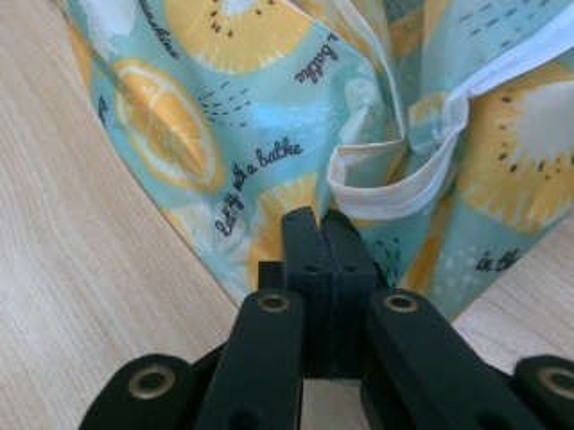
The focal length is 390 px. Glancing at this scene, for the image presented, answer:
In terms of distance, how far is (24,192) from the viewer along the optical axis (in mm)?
136

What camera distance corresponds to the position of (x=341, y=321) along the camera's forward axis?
0.081 m

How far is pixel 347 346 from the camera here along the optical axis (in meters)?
0.081

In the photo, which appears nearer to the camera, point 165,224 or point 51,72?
point 165,224

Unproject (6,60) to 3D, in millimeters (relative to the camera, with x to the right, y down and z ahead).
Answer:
(-116, -64, 157)

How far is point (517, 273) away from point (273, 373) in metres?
0.079

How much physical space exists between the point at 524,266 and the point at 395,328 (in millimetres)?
60

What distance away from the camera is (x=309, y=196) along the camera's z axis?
0.358ft

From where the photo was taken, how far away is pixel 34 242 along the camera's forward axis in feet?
0.425

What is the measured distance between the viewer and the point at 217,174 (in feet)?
0.375

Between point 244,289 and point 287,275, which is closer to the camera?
point 287,275

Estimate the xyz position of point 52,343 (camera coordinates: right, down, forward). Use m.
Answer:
(-0.072, 0.040, 0.118)

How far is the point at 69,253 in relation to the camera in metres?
0.127

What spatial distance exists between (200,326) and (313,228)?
0.155 ft

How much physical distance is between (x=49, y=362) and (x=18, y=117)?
9.4 cm

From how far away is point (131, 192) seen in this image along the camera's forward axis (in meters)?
0.128

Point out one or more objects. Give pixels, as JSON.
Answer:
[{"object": "cloth", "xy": [243, 117]}]

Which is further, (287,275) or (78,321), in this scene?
(78,321)
